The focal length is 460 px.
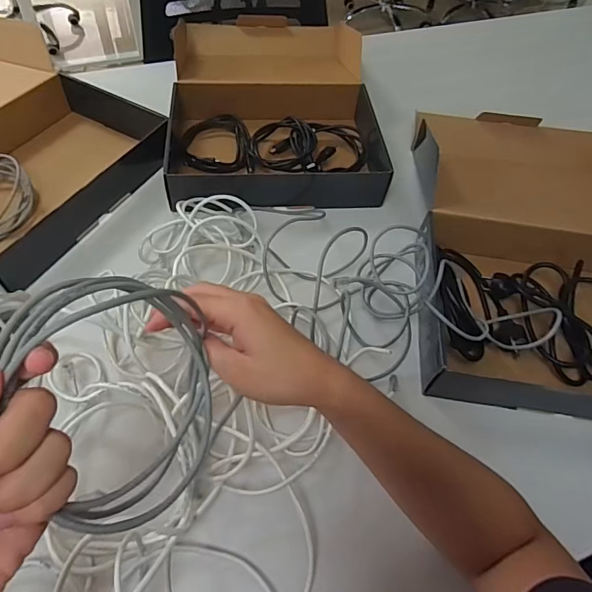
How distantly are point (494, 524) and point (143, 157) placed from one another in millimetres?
653

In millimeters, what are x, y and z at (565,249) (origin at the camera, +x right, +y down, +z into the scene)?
(394, -73, 676)

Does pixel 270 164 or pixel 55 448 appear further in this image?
pixel 270 164

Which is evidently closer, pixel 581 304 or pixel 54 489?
pixel 54 489

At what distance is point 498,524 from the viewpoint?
406mm

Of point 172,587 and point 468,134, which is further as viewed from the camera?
point 468,134

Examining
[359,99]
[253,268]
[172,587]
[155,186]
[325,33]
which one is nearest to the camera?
[172,587]

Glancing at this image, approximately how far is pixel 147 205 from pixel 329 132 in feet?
1.120

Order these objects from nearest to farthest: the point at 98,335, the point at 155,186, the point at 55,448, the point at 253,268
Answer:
1. the point at 55,448
2. the point at 98,335
3. the point at 253,268
4. the point at 155,186

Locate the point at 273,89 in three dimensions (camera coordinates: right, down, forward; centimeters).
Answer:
(-4.3, -39.3, 81.5)

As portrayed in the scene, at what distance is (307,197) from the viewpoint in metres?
0.715

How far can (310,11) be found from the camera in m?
0.977

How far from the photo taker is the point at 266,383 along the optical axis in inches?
13.28

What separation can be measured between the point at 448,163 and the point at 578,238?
247 millimetres

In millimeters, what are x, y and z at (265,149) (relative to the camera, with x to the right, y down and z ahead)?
(-54, -261, 775)

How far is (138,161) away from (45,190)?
0.481ft

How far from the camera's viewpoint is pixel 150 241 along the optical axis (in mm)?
619

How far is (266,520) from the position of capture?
493 millimetres

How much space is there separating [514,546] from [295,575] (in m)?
0.201

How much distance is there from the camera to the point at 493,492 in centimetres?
41.3

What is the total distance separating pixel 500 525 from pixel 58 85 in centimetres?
86.4

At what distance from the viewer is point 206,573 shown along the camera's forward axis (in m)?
0.463

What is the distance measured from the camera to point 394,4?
2.418 m
